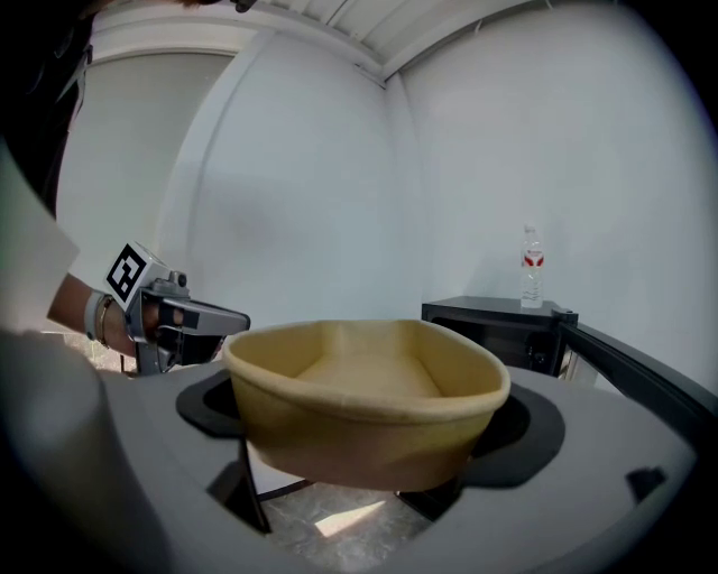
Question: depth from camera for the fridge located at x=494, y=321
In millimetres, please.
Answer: 333 mm.

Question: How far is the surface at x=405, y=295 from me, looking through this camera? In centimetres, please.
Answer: 88.1 cm.

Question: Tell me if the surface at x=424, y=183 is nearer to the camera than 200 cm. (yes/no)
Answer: Yes.

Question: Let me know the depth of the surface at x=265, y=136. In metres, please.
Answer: 0.480 m.

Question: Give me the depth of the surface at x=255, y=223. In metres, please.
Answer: 0.499 m.

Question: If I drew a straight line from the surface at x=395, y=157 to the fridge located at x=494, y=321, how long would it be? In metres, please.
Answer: 1.044 m.

